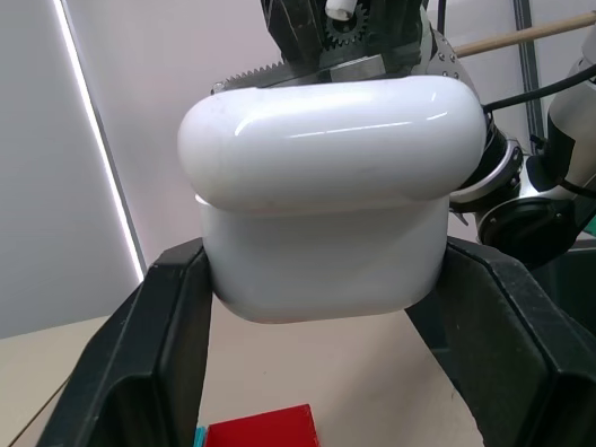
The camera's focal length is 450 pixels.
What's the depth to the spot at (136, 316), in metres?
0.066 metres

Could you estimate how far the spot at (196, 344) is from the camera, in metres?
0.079 metres

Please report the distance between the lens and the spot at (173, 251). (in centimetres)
8.9 centimetres

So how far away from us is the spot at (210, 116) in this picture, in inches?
2.8 inches

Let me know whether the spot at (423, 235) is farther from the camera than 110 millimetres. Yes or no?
no

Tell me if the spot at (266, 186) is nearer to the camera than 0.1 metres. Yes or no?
yes

